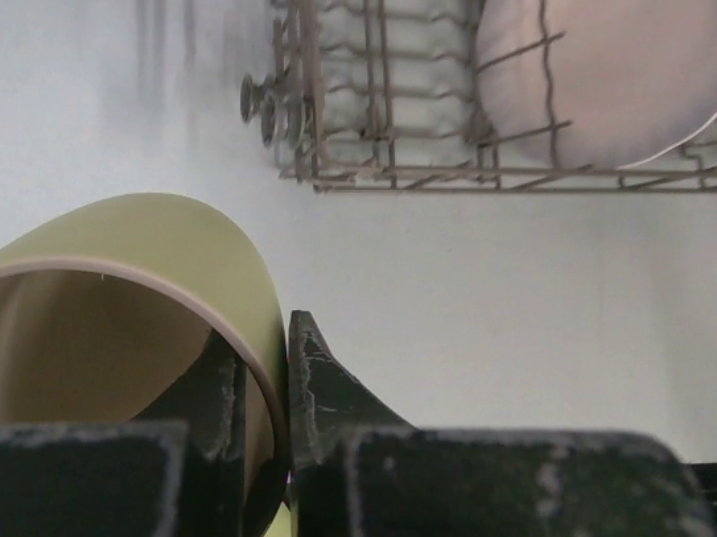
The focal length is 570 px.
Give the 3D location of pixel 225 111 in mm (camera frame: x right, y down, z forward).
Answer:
(-88, -104, 364)

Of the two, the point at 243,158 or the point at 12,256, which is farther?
the point at 243,158

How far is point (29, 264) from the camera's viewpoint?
0.094 meters

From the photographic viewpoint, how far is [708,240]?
0.520m

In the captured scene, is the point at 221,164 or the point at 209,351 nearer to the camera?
the point at 209,351

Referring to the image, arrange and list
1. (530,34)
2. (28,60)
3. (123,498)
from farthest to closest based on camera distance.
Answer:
(530,34), (28,60), (123,498)

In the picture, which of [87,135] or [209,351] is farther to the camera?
[87,135]

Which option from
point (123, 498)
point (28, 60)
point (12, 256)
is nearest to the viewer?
point (123, 498)

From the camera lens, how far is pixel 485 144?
430 millimetres

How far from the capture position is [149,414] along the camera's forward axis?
78 millimetres

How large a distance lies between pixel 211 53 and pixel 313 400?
33.1 centimetres

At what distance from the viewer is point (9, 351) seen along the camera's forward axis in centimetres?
13.0

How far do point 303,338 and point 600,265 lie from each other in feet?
1.343

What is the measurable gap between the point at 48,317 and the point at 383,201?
288mm

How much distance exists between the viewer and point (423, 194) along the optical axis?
0.416 m

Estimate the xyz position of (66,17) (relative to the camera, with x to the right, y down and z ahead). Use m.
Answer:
(-0.181, -0.156, 0.326)

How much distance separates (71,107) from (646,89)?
347 millimetres

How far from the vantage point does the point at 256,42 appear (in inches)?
14.68

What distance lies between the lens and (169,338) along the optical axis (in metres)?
0.163

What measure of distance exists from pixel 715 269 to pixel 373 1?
1.198ft

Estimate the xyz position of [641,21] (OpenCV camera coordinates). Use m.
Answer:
(0.171, -0.151, 0.366)

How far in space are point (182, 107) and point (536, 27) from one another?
24.4cm

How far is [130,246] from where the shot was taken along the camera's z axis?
10.5 centimetres
